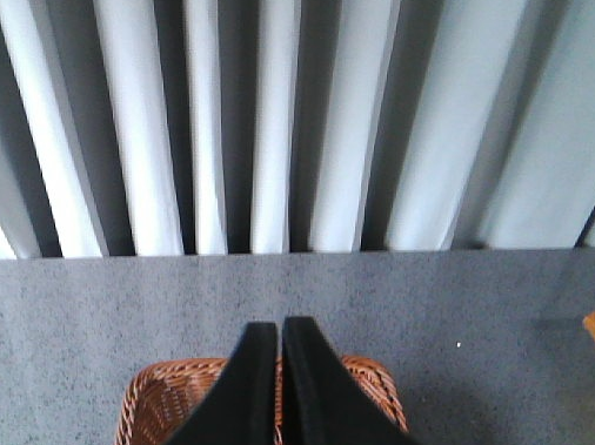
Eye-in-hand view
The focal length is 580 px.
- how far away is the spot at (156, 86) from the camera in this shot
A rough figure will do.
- Depth: 0.59 metres.
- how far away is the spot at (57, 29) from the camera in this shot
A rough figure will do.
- Depth: 0.55 metres.
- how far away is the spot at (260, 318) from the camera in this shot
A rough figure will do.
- Depth: 0.67 metres.
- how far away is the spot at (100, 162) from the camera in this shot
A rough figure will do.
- Depth: 0.66 metres.
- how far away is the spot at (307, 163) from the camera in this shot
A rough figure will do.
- Depth: 0.69 metres.
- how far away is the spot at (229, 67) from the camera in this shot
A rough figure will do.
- Depth: 0.60 metres.
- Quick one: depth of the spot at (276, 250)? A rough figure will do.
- Somewhere near 0.75 metres.
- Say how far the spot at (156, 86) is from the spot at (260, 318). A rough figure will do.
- approx 0.28 metres
